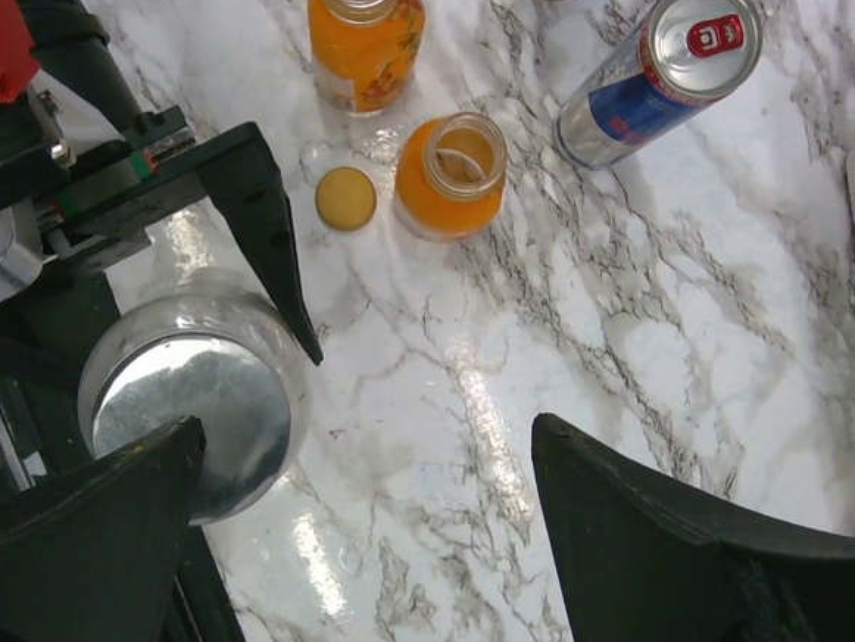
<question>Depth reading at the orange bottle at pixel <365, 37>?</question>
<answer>291 mm</answer>
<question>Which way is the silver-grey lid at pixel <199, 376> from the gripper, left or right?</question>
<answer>left</answer>
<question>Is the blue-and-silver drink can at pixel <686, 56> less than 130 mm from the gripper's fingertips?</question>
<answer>no</answer>
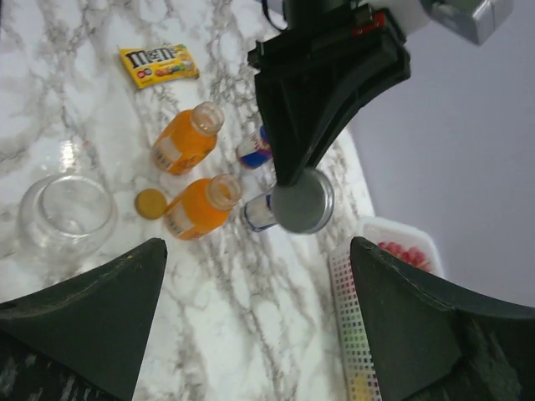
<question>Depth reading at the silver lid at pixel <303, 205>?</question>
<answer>251 mm</answer>
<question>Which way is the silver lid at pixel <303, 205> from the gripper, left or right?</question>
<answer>right</answer>
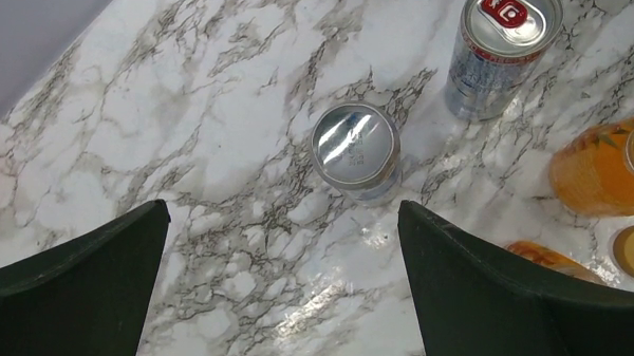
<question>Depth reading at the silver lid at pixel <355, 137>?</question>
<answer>232 mm</answer>
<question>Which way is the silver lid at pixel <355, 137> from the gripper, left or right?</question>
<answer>right</answer>
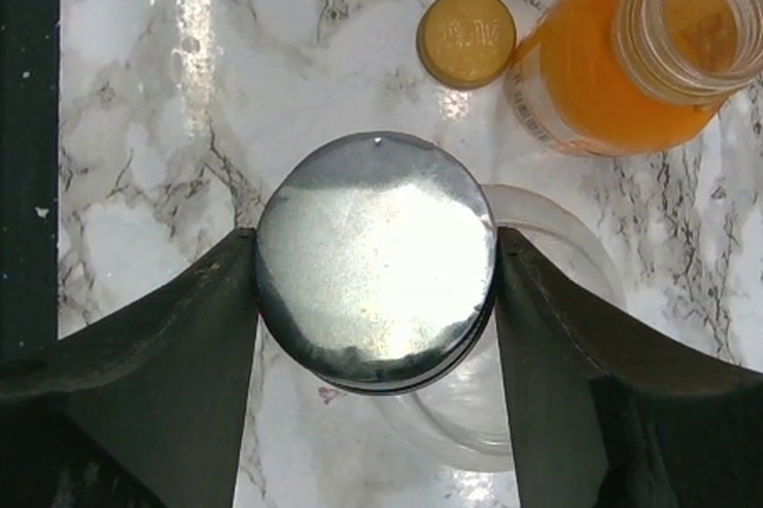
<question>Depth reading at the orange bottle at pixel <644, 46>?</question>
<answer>168 mm</answer>
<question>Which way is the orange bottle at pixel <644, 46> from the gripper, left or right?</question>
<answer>right</answer>
